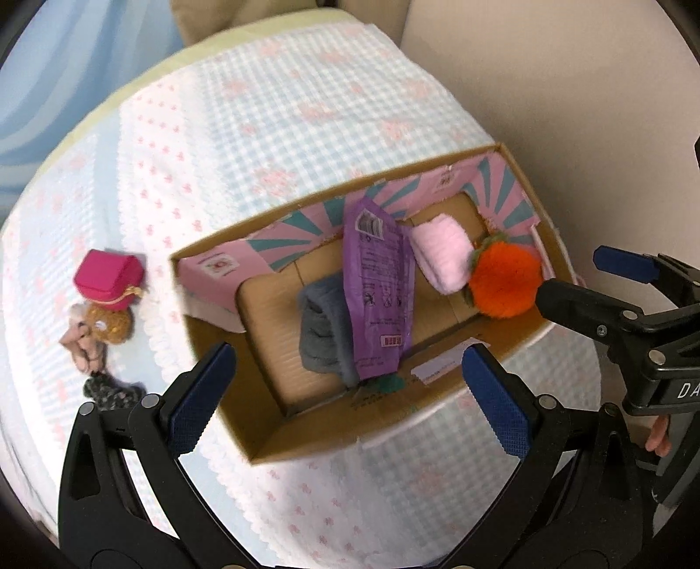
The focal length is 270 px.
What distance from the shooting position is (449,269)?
223 mm

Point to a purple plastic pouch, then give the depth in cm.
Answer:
(376, 291), 20.0 cm

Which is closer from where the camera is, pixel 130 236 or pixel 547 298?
pixel 547 298

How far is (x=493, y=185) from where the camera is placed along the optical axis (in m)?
0.224

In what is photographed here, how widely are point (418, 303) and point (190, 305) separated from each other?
19.5cm

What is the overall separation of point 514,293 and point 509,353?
60mm

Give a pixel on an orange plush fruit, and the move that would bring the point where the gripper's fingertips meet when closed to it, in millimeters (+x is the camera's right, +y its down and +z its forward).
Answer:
(503,280), offset (132, -35, 73)

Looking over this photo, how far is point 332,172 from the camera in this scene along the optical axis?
0.272 meters

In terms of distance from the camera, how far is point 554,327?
24.8 cm

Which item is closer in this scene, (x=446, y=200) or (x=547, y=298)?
(x=547, y=298)

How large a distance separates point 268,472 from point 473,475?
8.48 inches

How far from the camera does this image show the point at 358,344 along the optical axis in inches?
7.03

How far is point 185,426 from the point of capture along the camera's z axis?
2.49 inches

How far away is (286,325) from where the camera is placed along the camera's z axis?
0.761 ft

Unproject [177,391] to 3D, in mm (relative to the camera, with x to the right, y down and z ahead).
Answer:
(-57, 36, 69)

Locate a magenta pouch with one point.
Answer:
[110,278]

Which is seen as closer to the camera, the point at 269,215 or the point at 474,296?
the point at 269,215

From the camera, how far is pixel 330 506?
0.661 ft

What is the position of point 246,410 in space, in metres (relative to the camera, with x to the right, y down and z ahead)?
(-0.079, 0.099, 0.178)

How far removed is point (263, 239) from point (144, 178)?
0.256 m

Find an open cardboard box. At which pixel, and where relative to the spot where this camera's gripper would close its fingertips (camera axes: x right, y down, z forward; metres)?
[306, 431], offset (-0.032, 0.078, 0.047)

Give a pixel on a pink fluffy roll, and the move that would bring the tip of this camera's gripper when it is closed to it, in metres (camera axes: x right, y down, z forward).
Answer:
(442, 256), offset (0.081, -0.056, 0.095)
